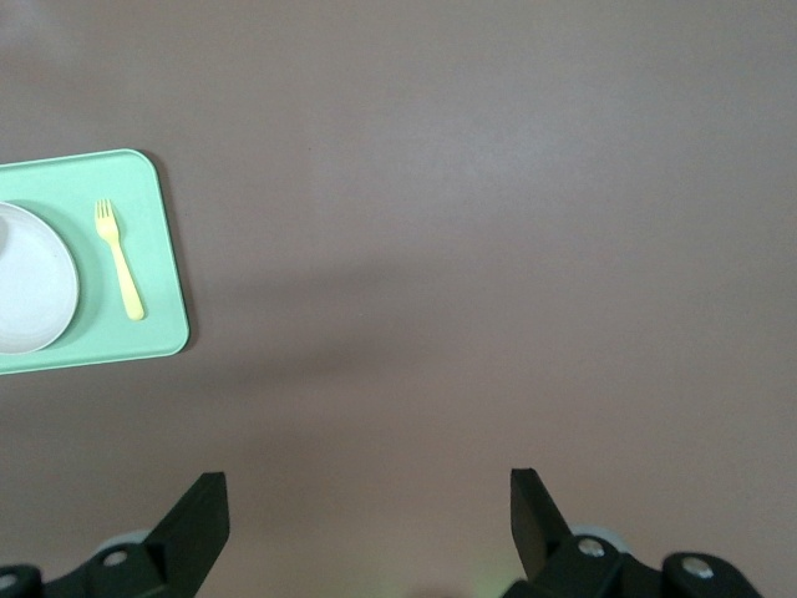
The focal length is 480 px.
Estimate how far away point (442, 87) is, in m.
0.571
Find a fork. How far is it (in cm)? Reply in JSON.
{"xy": [103, 211], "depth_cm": 60.6}
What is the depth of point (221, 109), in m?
0.583
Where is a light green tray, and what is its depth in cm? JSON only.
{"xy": [59, 189], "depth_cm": 60.4}
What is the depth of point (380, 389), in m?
0.651
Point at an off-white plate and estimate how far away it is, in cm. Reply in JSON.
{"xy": [37, 267], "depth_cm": 62.1}
